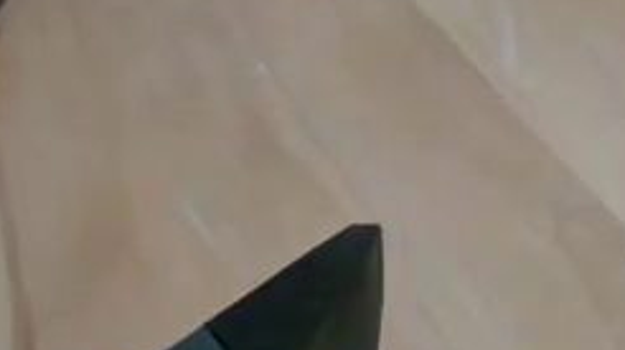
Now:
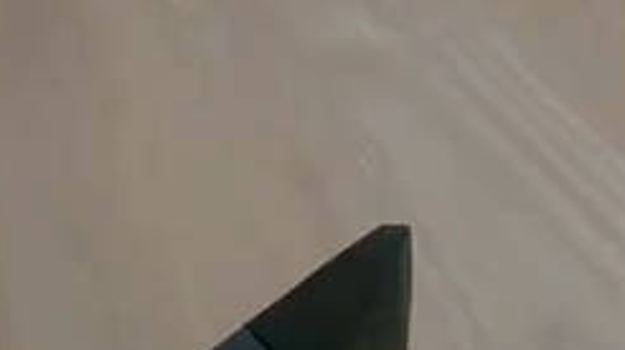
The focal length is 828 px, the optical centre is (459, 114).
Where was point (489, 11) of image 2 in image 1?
[458, 266]
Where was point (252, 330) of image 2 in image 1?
on the gripper
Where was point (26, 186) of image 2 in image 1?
out of view
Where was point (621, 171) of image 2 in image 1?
out of view
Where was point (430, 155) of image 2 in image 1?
out of view
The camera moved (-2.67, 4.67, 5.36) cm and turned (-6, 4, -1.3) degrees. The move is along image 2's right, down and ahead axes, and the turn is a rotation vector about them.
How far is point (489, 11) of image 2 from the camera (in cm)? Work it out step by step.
Same point in image 1: (458, 266)
Lens distortion: small
Corrected for the turn = (458, 266) rotated by (6, -4, 1.3) degrees = (398, 177)
Disparity in y = 177 - 11 = 166 px
Pixels from centre = 177 - 114 = 63 px
Depth = (focal length * move down - pixels from centre * move ahead) / disparity = (828 * 4.67 - 63 * 5.36) / 166 = (3866.76 - 337.68) / 166 = 3529.08 / 166 = 21.3 cm
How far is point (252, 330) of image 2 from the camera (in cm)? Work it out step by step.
Same point in image 1: it moves with the camera, so can't triangulate
Depth by eye ~ 7.4 cm
